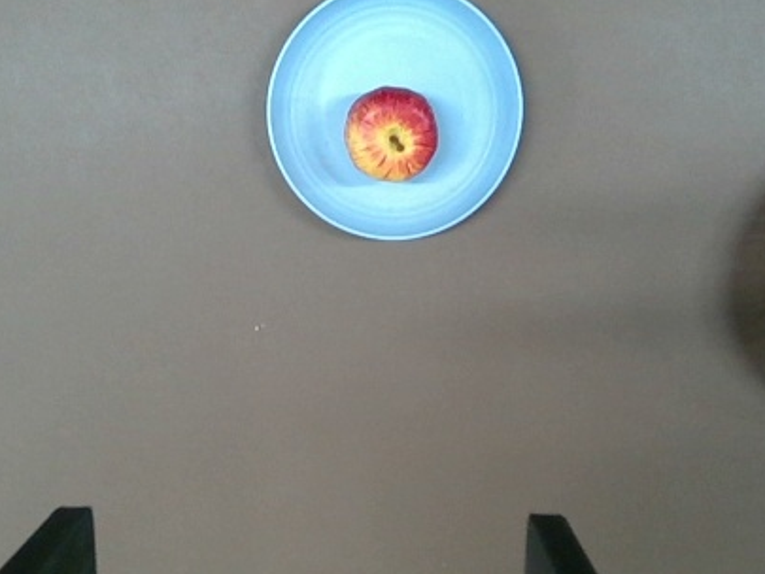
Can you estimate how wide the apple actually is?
about 6.8 cm
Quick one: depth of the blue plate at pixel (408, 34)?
about 57.4 cm
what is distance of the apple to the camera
about 53.1 cm
